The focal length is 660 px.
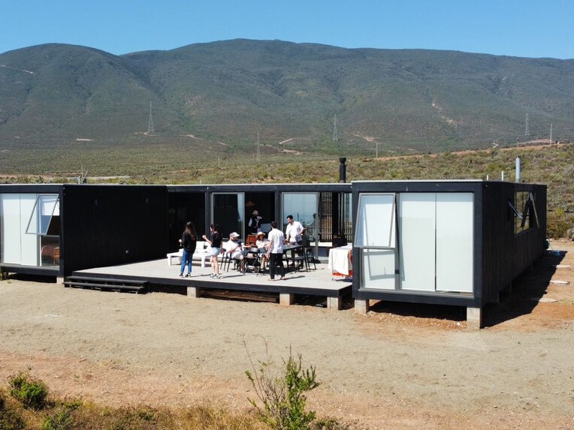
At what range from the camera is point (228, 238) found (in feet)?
58.0

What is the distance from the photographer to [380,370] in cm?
822

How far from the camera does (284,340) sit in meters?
9.69

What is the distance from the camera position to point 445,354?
893 cm

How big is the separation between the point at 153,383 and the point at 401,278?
4831mm

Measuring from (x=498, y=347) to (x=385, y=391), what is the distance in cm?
265

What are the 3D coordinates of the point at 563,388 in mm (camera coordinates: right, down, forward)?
(3073, 1930, 7500)

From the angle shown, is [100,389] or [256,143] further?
[256,143]

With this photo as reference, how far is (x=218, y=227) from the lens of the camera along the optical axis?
691 inches

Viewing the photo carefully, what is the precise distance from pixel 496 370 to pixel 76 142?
239 ft

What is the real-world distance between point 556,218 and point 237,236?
1635 cm

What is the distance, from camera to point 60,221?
14.2 meters

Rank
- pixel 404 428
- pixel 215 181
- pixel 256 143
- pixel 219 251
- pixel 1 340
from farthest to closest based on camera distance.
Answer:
pixel 256 143 → pixel 215 181 → pixel 219 251 → pixel 1 340 → pixel 404 428

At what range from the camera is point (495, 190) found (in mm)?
11181

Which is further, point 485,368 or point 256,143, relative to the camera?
point 256,143

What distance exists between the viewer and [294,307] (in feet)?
39.5

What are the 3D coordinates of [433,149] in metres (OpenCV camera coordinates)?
(14.76, -6.63, 67.46)

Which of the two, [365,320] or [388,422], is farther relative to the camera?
[365,320]

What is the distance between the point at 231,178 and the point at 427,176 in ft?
36.9

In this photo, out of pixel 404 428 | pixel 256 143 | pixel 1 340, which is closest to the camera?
pixel 404 428

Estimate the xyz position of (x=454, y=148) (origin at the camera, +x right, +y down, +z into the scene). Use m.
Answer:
(17.19, -6.90, 68.78)

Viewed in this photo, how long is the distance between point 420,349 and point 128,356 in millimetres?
4014

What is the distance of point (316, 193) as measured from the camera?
15956mm
